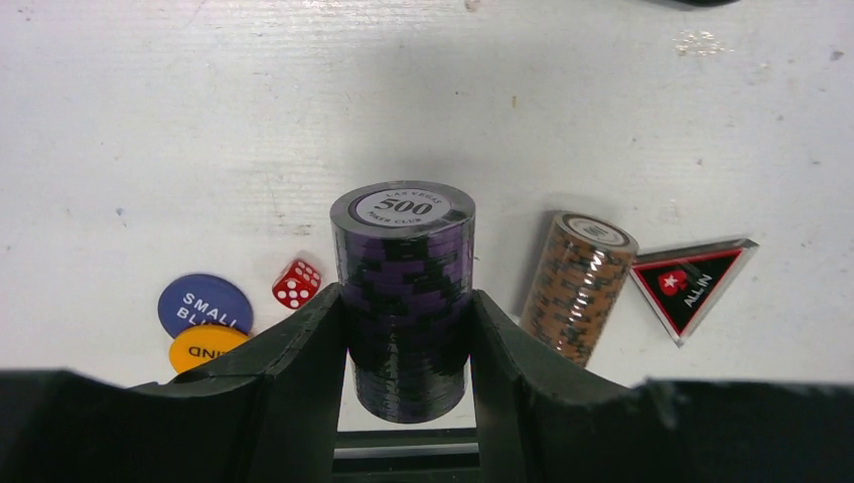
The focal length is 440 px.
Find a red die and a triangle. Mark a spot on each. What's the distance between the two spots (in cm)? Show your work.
Red die: at (297, 284), depth ≈ 21.1 cm
Triangle: at (683, 277), depth ≈ 23.0 cm
Gap in the image plane ≈ 19.9 cm
Depth gap = 23.0 − 21.1 = 1.9 cm
Straight-line distance = √(gap in the image plane² + depth gap²) = √(19.9² + 1.9²) = 20.0 cm
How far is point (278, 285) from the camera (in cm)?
21.0
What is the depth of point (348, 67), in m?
0.184
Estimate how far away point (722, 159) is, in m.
0.210
